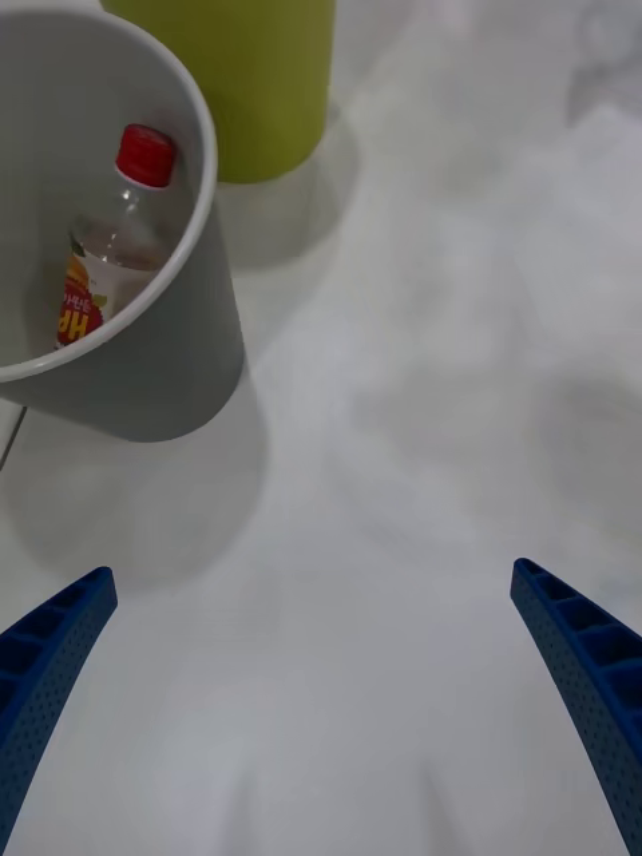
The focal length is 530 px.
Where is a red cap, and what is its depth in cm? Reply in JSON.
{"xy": [143, 155], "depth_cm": 30.1}
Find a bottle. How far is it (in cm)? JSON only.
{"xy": [113, 254], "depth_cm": 33.4}
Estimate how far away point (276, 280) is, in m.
0.474
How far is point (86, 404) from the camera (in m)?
0.278
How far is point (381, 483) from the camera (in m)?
0.426
